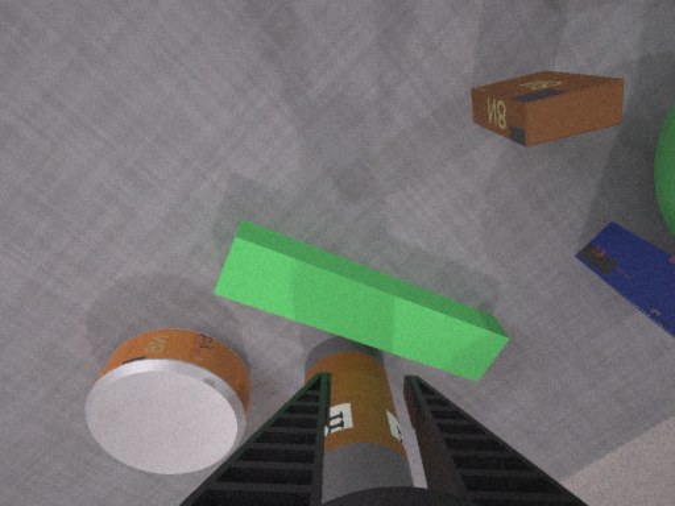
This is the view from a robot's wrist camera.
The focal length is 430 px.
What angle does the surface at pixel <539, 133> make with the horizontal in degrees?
approximately 1 deg
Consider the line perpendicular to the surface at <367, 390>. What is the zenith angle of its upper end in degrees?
approximately 90 deg
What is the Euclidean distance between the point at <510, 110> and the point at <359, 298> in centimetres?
approximately 11.1 cm
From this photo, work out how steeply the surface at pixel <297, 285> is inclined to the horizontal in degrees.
approximately 0 deg
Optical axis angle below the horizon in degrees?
approximately 64 deg
